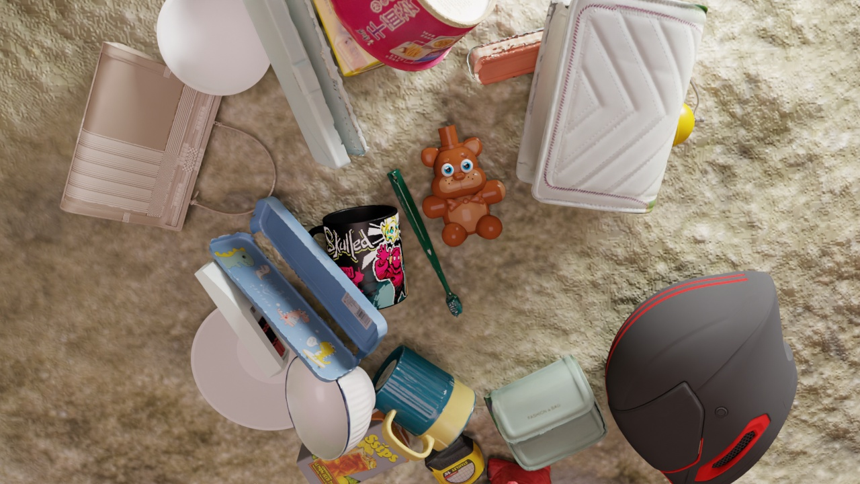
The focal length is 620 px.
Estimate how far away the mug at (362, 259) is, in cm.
68.6
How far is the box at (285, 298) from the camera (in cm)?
64.7
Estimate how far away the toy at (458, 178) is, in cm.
67.3
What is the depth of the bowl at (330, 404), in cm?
68.4
